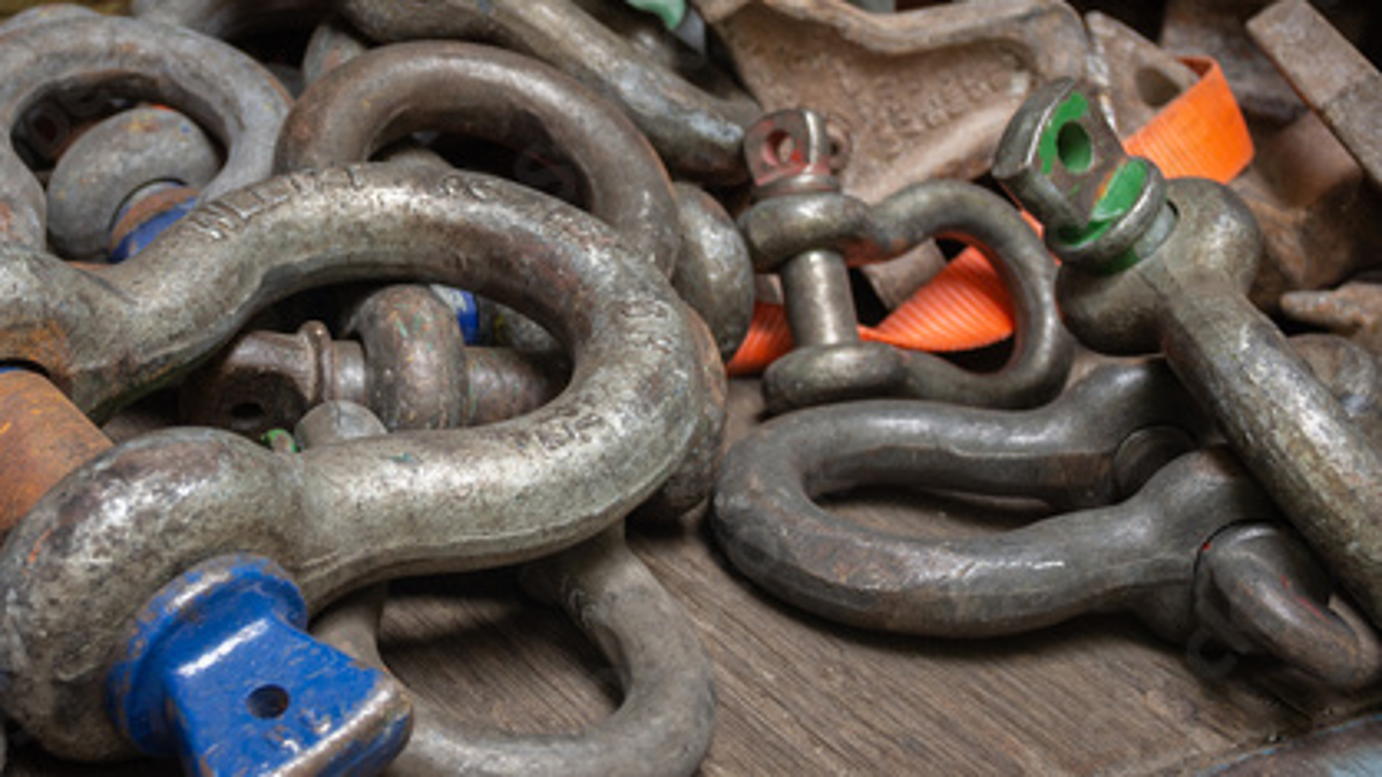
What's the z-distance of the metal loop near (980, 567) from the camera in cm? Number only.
48.1
